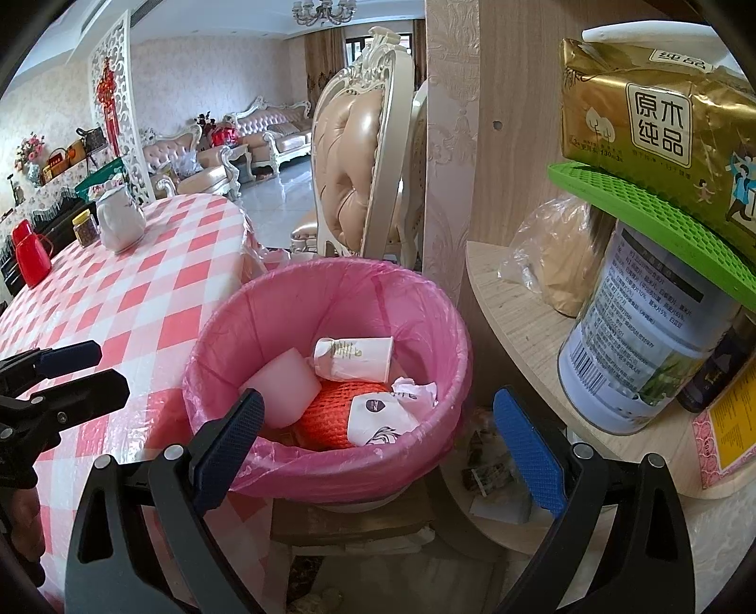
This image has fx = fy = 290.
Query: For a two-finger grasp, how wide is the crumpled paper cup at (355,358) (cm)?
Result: 4.8cm
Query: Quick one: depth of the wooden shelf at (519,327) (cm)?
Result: 21.3cm
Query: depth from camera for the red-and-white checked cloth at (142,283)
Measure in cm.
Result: 34.3cm
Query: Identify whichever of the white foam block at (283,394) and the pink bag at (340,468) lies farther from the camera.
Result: the white foam block
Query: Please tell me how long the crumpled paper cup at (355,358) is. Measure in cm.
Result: 8.7cm
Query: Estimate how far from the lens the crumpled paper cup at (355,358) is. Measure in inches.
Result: 12.1in
